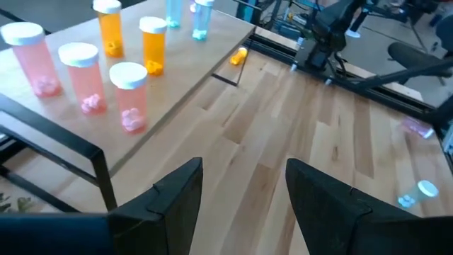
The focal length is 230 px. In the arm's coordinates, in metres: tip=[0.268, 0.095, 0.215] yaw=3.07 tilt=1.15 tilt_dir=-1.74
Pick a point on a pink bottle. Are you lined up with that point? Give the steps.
Pink bottle: pixel (23, 34)
Where the gripper would land, going straight down: below the image
Offset right in the image ≈ -0.173 m
Offset up in the image ≈ 0.115 m
Image right, in the arm's axes = (cos(yaw), sin(yaw)) = (cos(3.07), sin(3.07)) = (-0.997, 0.072)
Image up, in the arm's axes = (-sin(yaw), cos(yaw)) = (-0.072, -0.997)
Move = offset right × image right + offset up × image up = -0.173 × (-0.997, 0.072) + 0.115 × (-0.072, -0.997) = (0.164, -0.127) m
New position = tip + move = (0.268, 0.095) + (0.164, -0.127) = (0.432, -0.032) m
Distance to move = √(0.164² + (-0.127)²) = 0.207 m
Lined up (within 0.02 m)? 0.207 ≥ 0.02, so no
